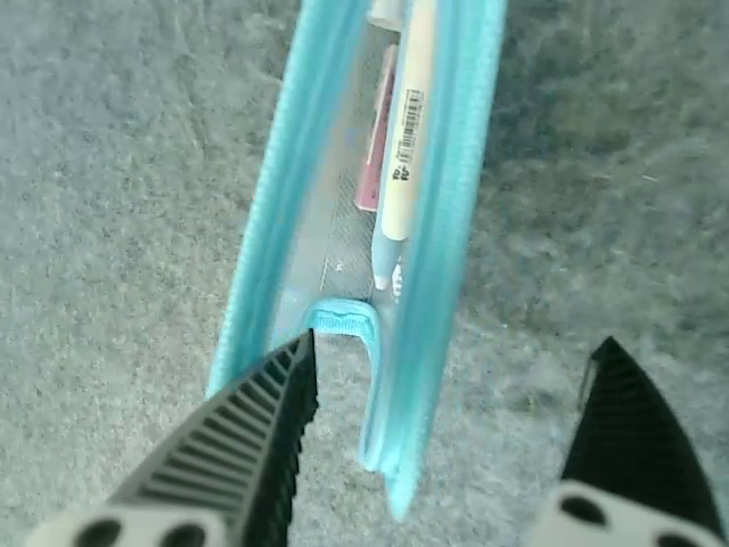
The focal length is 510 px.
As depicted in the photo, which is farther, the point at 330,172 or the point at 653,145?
the point at 330,172

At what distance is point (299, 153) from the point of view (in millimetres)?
116

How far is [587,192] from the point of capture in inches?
7.36

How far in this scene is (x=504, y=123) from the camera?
0.193 meters

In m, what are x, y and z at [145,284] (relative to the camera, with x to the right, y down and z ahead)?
(-0.115, 0.004, 0.273)

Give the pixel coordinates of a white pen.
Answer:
[404,137]

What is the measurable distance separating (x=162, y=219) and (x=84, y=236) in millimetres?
55

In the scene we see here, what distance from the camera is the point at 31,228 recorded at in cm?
29.5

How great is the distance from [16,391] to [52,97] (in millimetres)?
187

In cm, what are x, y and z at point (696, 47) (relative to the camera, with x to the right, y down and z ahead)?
(10.9, -7.5, 16.8)

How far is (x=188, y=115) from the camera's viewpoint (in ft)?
0.797

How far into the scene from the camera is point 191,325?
0.267 metres

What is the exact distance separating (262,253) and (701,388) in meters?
0.167

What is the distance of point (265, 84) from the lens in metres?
0.225

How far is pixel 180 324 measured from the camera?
0.269m

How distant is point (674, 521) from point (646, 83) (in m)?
0.153

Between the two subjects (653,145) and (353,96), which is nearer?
(653,145)

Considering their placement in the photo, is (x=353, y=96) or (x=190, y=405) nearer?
(x=353, y=96)
